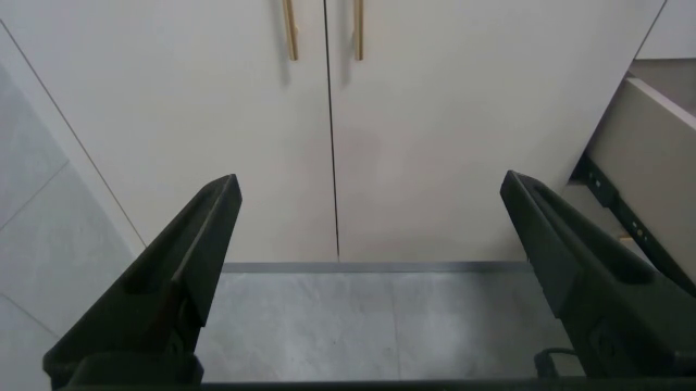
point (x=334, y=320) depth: 32.8 in
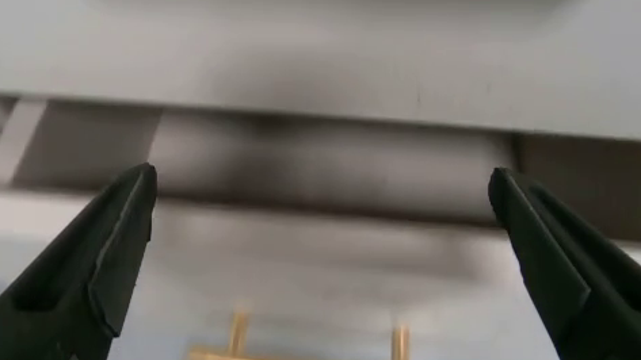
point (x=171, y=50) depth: 7.1 in
